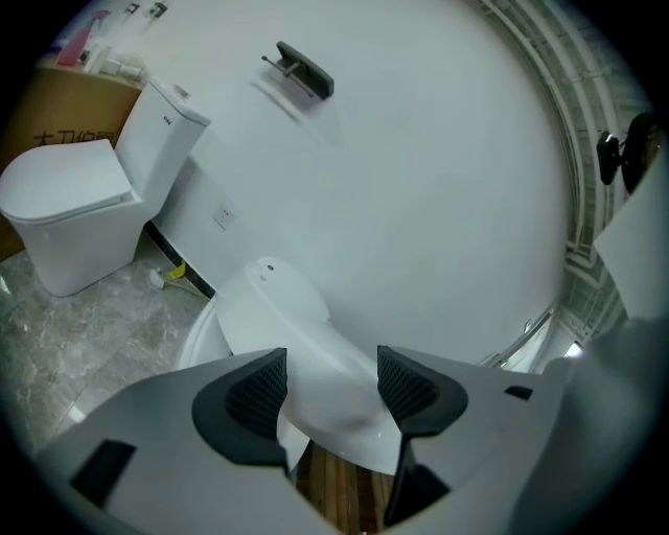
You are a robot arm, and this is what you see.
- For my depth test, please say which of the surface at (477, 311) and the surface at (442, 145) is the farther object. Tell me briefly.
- The surface at (477, 311) is more distant.
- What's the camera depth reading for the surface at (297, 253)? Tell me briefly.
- About 65.2 cm from the camera.
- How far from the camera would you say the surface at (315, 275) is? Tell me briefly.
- Somewhere near 69.3 cm.
